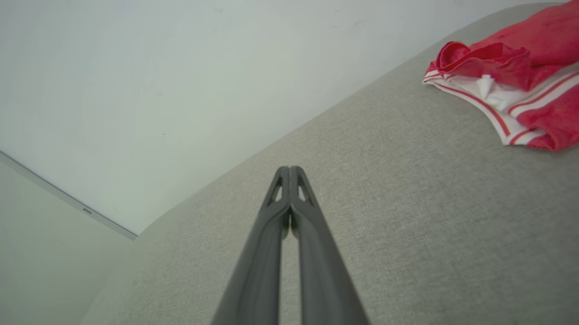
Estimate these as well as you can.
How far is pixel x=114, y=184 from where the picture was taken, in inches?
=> About 34.5in.
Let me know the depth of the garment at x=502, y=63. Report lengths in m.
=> About 0.174m.
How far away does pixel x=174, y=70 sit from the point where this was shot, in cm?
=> About 60.4cm.
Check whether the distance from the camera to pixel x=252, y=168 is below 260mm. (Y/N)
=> N.
